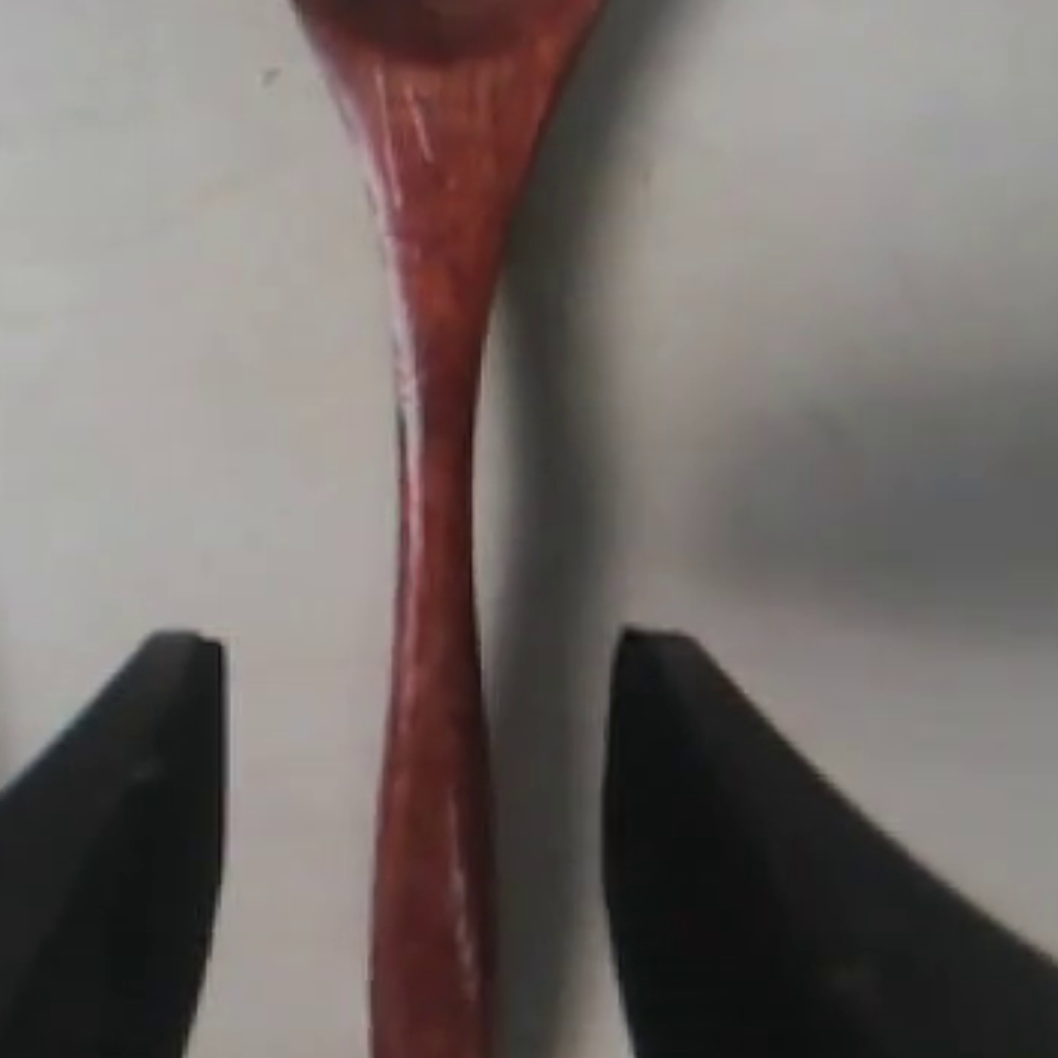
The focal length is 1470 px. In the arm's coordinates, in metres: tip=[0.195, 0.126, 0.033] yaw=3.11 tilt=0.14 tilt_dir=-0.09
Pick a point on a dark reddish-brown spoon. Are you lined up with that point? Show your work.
Dark reddish-brown spoon: pixel (440, 288)
Where the gripper would land: (462, 565)
Offset right in the picture ≈ -0.003 m
Offset up in the picture ≈ 0.028 m
Picture right, in the arm's axes = (cos(yaw), sin(yaw)) = (cos(3.11), sin(3.11)) = (-1.000, 0.032)
Picture up, in the arm's axes = (-sin(yaw), cos(yaw)) = (-0.032, -1.000)
Move = offset right × picture right + offset up × picture up = -0.003 × (-1.000, 0.032) + 0.028 × (-0.032, -1.000) = (0.002, -0.028) m
Goal = tip + move = (0.195, 0.126) + (0.002, -0.028) = (0.197, 0.098) m
Length of the move = √(0.002² + (-0.028)²) = 0.028 m
Lined up (within 0.02 m)? 0.028 ≥ 0.02, so no
